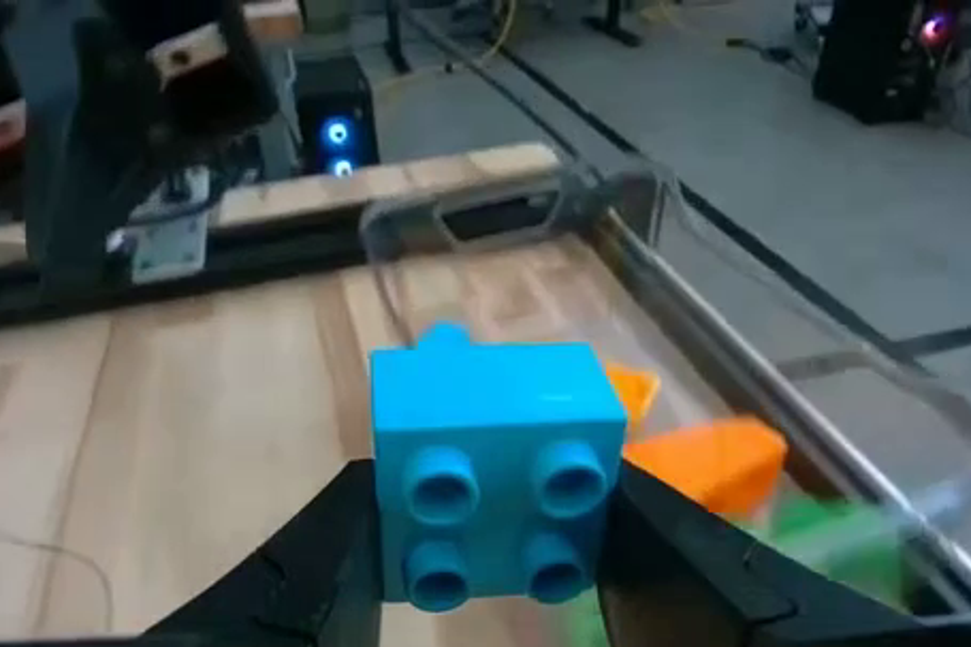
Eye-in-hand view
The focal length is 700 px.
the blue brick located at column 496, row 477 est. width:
0.03 m
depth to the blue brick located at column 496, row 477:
0.09 m
